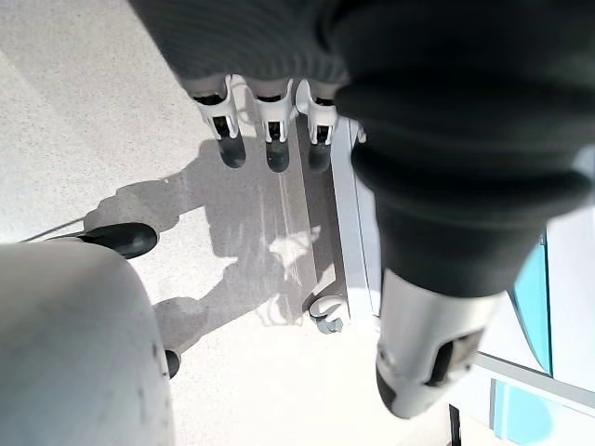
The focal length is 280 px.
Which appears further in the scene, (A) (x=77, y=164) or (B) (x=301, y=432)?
(B) (x=301, y=432)

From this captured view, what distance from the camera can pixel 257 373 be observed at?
2.336ft

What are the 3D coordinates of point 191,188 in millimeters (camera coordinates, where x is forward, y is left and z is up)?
(634, 227, 127)

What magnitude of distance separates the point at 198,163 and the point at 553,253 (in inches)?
24.70

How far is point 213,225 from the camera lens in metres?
0.656

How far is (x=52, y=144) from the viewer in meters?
0.519

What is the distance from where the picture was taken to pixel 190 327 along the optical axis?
0.632 metres

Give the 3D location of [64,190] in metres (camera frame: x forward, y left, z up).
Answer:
(0.527, 0.417, 0.099)

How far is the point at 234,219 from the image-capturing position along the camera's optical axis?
68.0cm

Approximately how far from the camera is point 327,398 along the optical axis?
0.817 m

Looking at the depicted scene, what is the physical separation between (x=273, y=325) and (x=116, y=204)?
1.454 feet

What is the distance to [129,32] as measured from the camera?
0.582 meters

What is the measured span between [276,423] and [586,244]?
72.0cm

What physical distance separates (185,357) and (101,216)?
33.5cm

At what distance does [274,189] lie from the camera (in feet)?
2.362

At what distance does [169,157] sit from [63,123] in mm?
180

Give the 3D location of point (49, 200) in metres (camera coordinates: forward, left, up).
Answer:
(0.514, 0.433, 0.080)

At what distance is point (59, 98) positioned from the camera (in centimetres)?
52.4

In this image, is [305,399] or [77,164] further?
[305,399]

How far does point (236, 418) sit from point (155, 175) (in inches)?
23.04

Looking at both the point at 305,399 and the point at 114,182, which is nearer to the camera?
the point at 114,182
